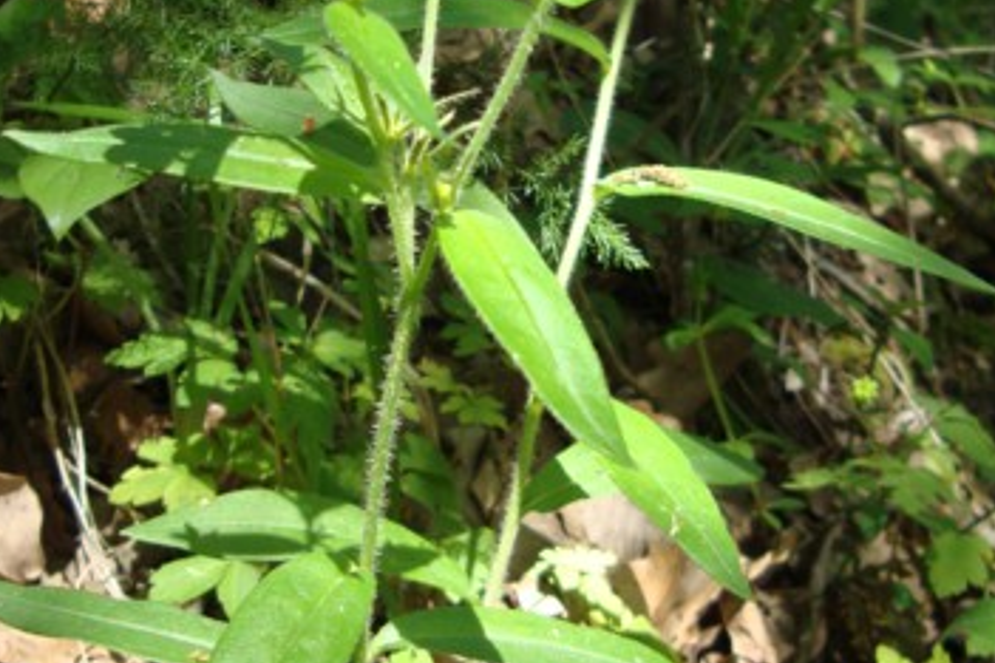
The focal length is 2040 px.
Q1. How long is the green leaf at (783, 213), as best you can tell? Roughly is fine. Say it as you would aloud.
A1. Nine centimetres

